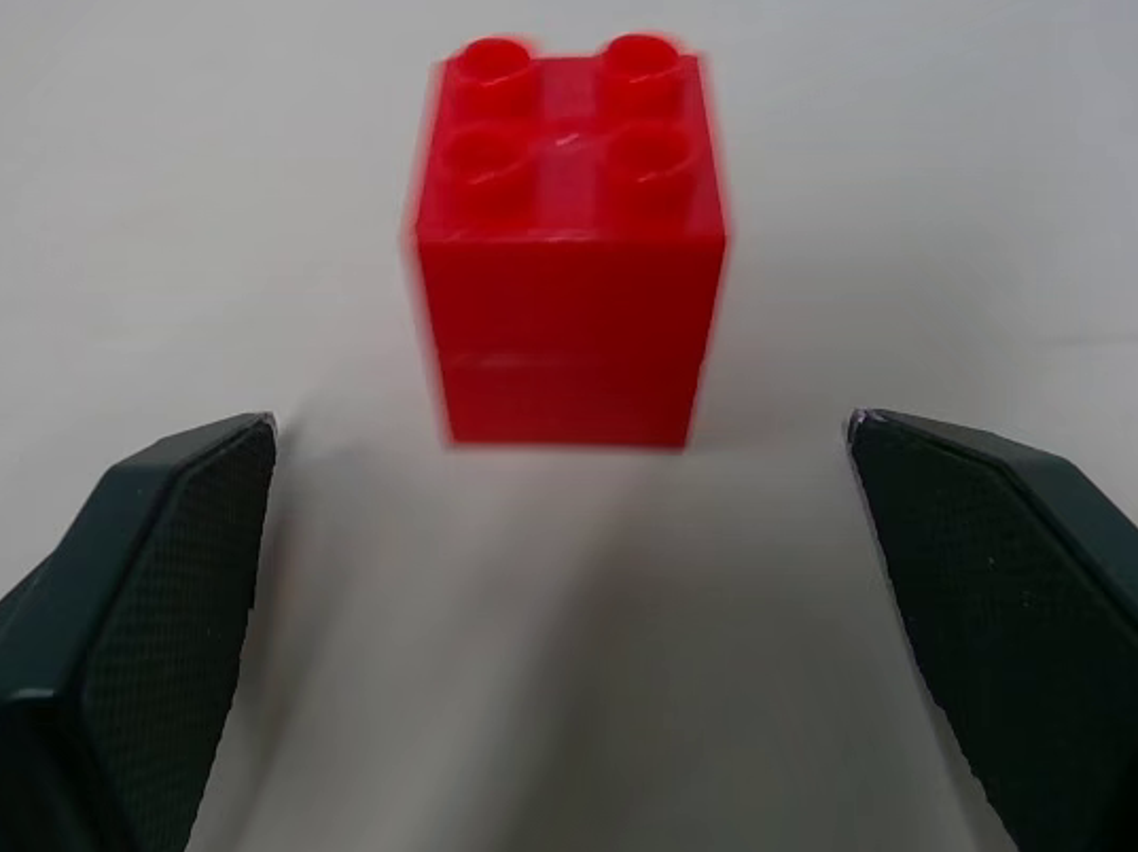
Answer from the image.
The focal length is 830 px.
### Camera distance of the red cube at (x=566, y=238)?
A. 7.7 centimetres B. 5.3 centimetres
A. 7.7 centimetres

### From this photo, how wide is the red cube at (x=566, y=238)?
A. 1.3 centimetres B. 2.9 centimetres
B. 2.9 centimetres

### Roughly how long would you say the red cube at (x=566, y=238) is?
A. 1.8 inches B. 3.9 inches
A. 1.8 inches

